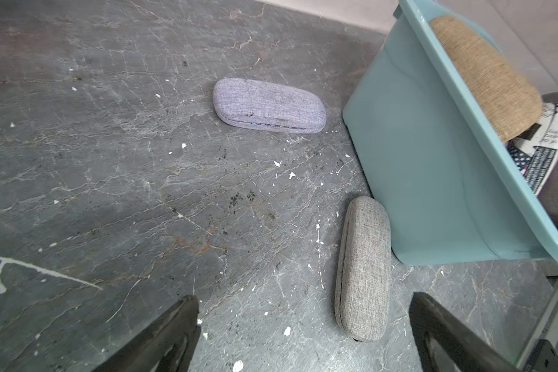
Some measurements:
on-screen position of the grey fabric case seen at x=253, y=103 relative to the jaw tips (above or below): above
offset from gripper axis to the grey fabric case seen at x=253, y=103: 6.5 cm left; 5.2 cm up
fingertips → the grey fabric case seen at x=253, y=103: 24.0 cm
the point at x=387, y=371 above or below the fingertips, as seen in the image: below
